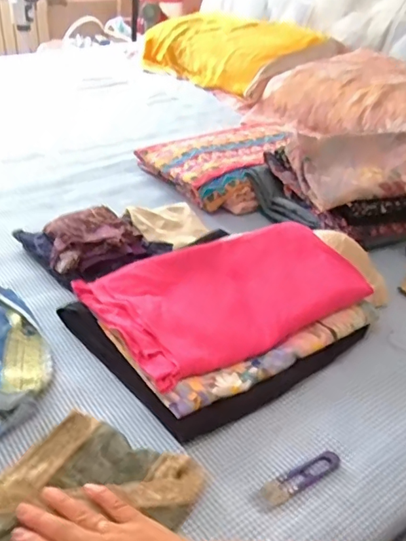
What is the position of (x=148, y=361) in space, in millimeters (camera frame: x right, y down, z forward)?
(-58, 95, 540)

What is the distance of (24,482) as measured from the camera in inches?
17.68

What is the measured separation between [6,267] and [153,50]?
1.201 metres

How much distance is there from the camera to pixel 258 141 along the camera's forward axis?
105.9cm

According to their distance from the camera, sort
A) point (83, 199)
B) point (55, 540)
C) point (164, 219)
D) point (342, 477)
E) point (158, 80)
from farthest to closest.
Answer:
1. point (158, 80)
2. point (83, 199)
3. point (164, 219)
4. point (342, 477)
5. point (55, 540)

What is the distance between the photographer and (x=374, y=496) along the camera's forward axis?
0.497 meters

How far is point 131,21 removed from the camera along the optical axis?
2.342 m

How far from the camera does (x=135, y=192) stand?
3.232 feet

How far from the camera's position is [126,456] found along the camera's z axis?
0.476 m

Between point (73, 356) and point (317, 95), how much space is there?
908 millimetres

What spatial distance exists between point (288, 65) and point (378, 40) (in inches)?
12.74

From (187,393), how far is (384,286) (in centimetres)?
36.9

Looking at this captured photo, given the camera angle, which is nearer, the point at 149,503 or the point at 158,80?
the point at 149,503

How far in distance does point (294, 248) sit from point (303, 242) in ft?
0.064

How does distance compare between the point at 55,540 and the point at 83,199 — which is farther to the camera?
the point at 83,199

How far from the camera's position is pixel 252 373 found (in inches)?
22.47

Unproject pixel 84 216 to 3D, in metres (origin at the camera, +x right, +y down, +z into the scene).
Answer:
(-0.177, -0.081, 0.770)

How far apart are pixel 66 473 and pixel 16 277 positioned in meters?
0.322

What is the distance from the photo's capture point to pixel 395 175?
83.2 centimetres

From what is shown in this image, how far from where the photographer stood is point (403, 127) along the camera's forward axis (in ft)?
3.618

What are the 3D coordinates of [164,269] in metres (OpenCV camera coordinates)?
(-0.048, -0.001, 0.651)

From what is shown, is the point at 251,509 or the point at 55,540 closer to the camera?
the point at 55,540

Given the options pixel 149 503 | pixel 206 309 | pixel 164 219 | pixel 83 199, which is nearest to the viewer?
pixel 149 503
